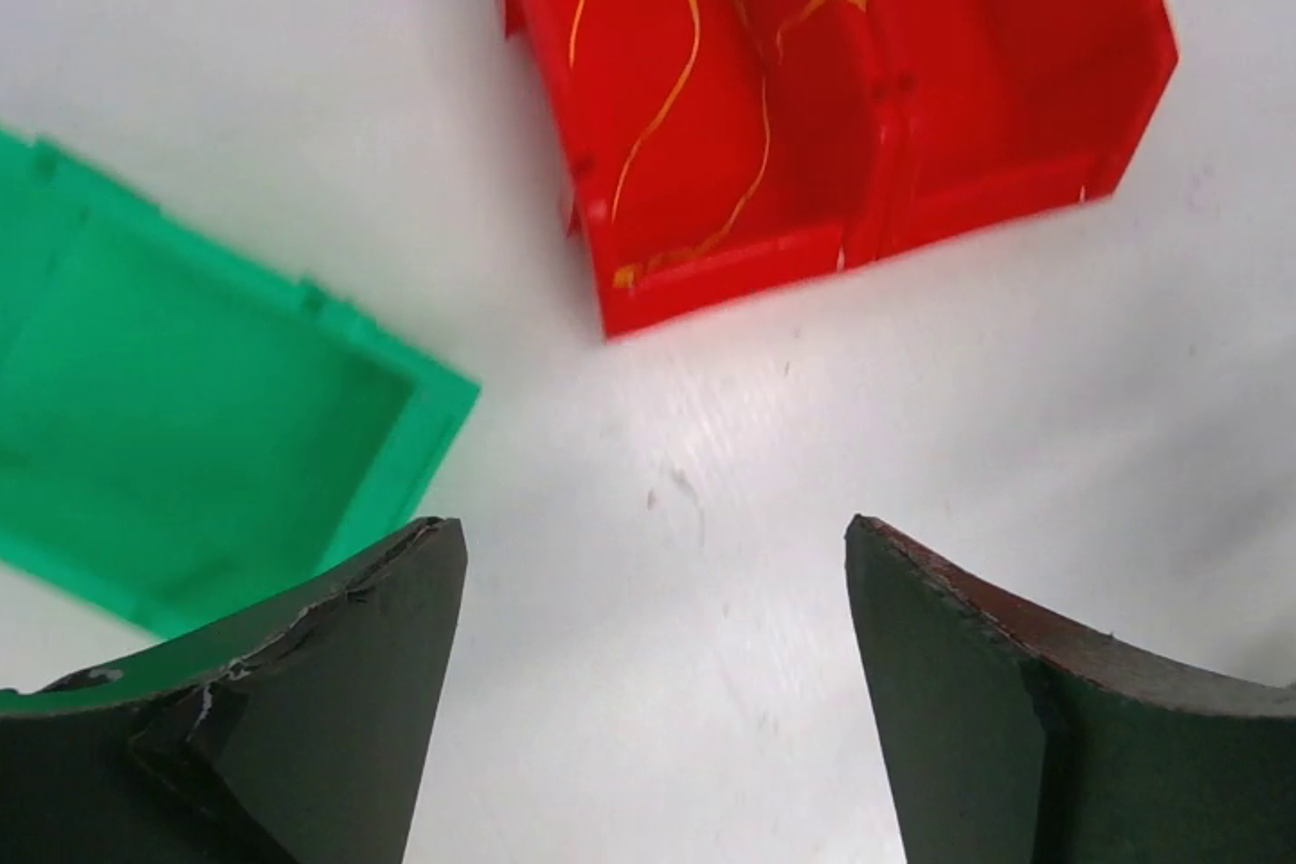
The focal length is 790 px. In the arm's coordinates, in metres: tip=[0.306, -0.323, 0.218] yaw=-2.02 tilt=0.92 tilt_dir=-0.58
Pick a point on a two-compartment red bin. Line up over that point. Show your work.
Two-compartment red bin: at (800, 135)
Going straight down, the gripper lands at: (580, 497)
Gap right in the picture ~ 0.091 m
Gap up in the picture ~ 0.157 m
Picture right, in the arm's axes = (cos(yaw), sin(yaw)) = (cos(-2.02), sin(-2.02)) = (-0.434, -0.901)
Picture up, in the arm's axes = (-sin(yaw), cos(yaw)) = (0.901, -0.434)
Move = gap right * picture right + gap up * picture up = 0.091 * (-0.434, -0.901) + 0.157 * (0.901, -0.434) = (0.102, -0.150) m
Target = tip + move = (0.306, -0.323) + (0.102, -0.150) = (0.408, -0.473) m
Length of the move = sqrt(0.102**2 + (-0.150)**2) = 0.181 m
Lined up before moving (within 0.02 m)? 0.181 >= 0.02, so no
